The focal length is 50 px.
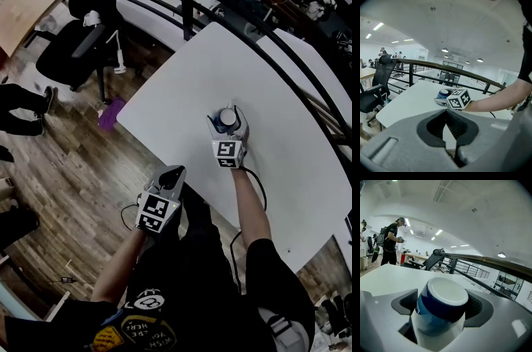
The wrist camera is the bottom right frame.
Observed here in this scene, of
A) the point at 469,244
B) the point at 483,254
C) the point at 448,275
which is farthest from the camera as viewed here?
the point at 483,254

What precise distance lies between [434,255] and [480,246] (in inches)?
143.22

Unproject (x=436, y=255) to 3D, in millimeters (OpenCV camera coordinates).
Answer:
(-206, -248, 1154)

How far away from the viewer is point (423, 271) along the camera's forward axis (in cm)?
32.6

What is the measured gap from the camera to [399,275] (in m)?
0.18

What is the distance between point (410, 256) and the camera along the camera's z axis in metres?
1.04

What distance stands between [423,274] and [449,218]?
2.61m

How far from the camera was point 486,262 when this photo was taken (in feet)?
1.27

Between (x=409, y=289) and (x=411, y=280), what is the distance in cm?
5.4

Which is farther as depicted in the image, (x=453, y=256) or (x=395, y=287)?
(x=453, y=256)

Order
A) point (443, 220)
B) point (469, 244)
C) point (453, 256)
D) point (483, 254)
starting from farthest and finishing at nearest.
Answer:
point (483, 254) → point (469, 244) → point (443, 220) → point (453, 256)

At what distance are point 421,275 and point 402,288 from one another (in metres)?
0.15

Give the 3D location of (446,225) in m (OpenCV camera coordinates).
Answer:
(0.045, -1.780, 1.864)

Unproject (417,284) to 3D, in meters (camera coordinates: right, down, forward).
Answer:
(-0.113, 0.076, 0.182)

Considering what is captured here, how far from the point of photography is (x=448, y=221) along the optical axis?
1794 millimetres

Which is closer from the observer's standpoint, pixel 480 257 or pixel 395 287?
pixel 395 287

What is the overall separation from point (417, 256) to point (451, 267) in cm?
90.9

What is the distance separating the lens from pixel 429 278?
257 millimetres

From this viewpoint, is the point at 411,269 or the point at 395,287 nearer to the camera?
the point at 395,287

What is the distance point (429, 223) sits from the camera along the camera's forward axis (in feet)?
5.42

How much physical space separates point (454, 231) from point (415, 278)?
2.62 m

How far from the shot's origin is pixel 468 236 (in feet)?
8.29

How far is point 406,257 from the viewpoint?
1033mm
